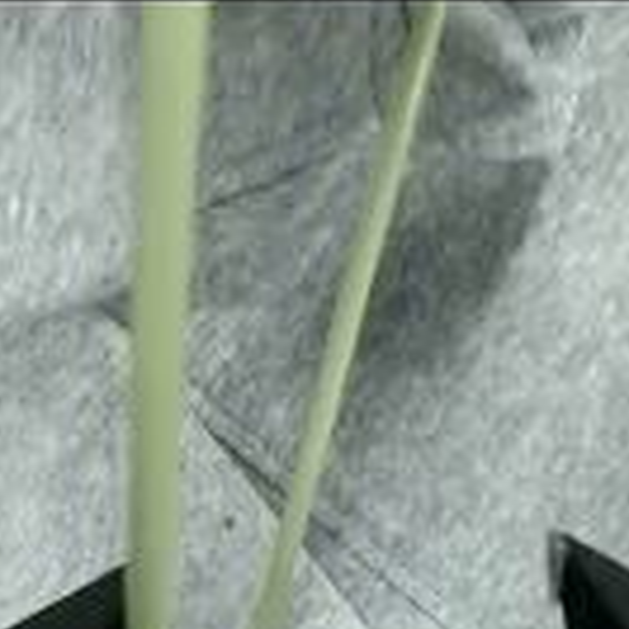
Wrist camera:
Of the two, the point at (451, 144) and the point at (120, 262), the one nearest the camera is the point at (120, 262).
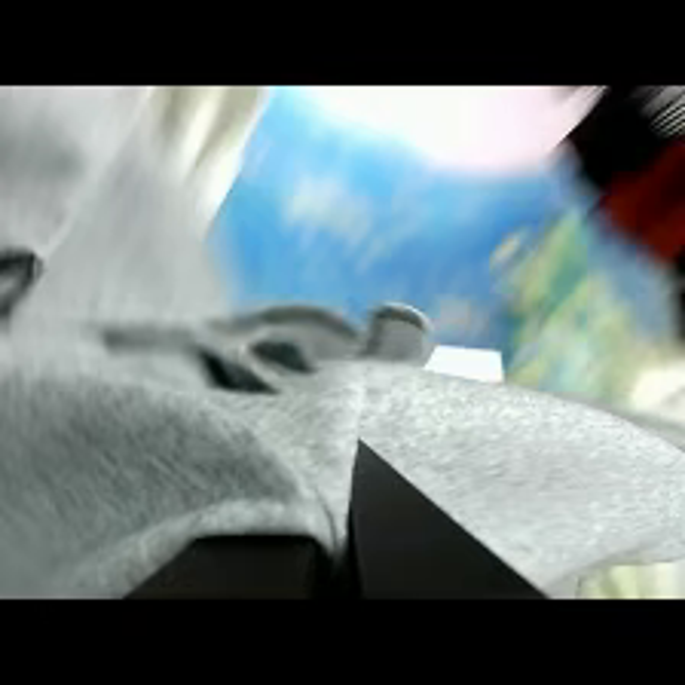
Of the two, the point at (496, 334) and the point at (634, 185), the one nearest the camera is the point at (496, 334).
